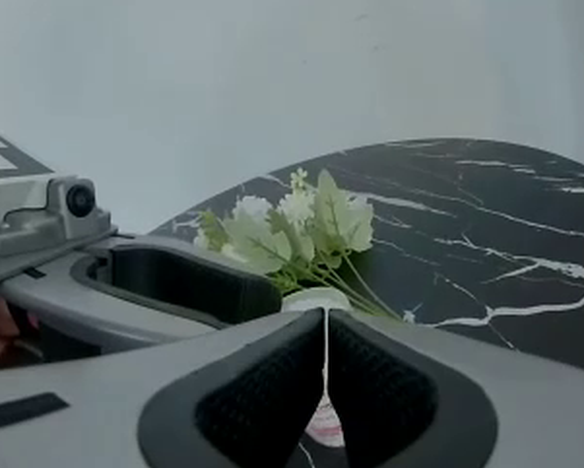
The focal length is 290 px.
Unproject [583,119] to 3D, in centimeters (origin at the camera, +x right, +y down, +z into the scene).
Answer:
(73.1, -25.5, 49.0)

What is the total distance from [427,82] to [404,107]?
78 millimetres

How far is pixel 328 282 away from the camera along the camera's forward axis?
278mm

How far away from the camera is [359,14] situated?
49.9 cm

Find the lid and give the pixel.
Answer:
[326, 426]

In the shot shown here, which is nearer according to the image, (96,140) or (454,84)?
(454,84)

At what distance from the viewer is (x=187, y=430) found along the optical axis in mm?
51

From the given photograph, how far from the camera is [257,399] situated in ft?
0.246

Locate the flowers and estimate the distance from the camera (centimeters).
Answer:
(292, 224), 28.7 centimeters

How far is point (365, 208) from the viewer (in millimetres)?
305

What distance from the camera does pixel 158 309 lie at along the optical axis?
10.1cm

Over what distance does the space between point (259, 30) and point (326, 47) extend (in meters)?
0.159

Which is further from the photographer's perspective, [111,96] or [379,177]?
[111,96]

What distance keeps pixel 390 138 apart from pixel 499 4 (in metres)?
0.405

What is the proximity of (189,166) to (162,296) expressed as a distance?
646 millimetres

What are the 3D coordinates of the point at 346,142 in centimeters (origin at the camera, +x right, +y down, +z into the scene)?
(12.5, -21.0, 64.9)

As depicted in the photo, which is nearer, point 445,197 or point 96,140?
point 445,197

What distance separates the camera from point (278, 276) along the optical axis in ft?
0.898

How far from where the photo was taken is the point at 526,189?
275mm
